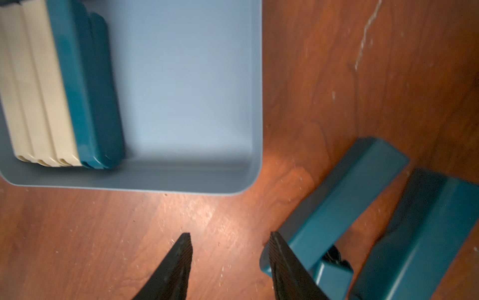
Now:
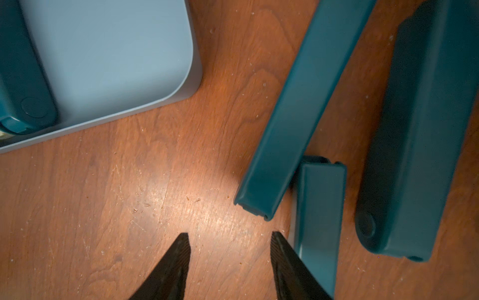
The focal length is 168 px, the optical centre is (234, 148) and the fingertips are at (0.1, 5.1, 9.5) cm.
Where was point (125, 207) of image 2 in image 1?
[164, 237]
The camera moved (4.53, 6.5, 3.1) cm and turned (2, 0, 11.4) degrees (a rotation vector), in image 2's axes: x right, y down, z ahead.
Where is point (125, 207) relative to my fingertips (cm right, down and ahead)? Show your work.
Match in image 1: (164, 237)
Lens distortion: small
Without the rotation = (164, 237) rotated by (-2, 0, -11.4) degrees = (182, 257)
Disparity in x = 182 - 125 = 57 px
Pixels from centre = 182 - 234 = -52 px
Depth = (focal length * move right - pixels from centre * move ahead) / disparity = (168 * 4.53 - (-52) * 3.1) / 57 = (761.04 - (-161.2)) / 57 = 922.24 / 57 = 16.2 cm
Right of the camera ≈ -10.5 cm
Down from the camera ≈ 5.3 cm
Offset = (right, down, depth) - fingertips = (-10.5, 5.3, 16.2) - (0.1, 5.1, 9.5) = (-10.6, 0.2, 6.7) cm
Between the fingers? no
